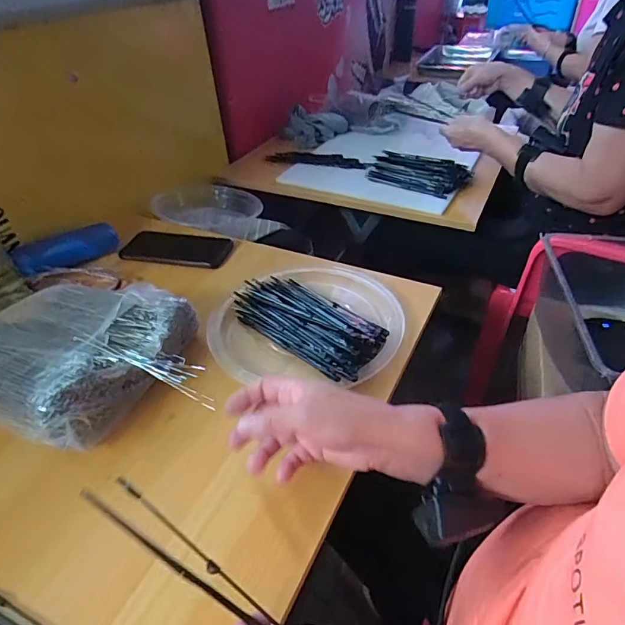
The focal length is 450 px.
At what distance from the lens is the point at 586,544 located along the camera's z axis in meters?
0.231

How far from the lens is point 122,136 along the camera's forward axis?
1.036 meters

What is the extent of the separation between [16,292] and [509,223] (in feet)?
2.796

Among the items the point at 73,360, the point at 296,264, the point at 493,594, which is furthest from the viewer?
the point at 296,264

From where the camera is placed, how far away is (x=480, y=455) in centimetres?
34.3

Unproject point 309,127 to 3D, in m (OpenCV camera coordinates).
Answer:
(-0.004, -0.466, 1.151)

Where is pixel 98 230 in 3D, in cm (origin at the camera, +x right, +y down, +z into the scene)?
(-32.8, -12.5, 71.3)

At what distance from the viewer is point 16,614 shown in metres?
0.337

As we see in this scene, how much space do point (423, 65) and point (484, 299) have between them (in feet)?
3.004

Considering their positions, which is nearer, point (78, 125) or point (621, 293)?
point (621, 293)

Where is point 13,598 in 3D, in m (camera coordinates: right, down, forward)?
(-0.228, 0.219, 0.347)

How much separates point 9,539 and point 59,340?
0.603 ft

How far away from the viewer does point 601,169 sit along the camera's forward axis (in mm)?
694

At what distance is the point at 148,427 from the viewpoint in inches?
18.06

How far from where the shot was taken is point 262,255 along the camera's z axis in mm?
692

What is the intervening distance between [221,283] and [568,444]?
0.472 meters

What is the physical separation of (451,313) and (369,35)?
107.2cm

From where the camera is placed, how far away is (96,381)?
1.406 feet

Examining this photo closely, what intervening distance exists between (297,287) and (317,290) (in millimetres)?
28

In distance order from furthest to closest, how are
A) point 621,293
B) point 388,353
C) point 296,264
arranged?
1. point 621,293
2. point 296,264
3. point 388,353

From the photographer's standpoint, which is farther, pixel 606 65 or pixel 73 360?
pixel 606 65

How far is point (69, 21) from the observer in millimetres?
850
